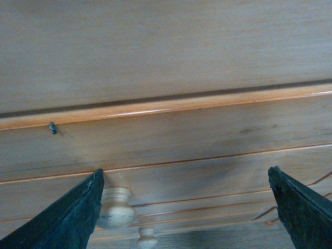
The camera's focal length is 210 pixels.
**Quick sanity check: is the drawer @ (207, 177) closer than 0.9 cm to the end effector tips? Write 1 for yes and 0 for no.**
0

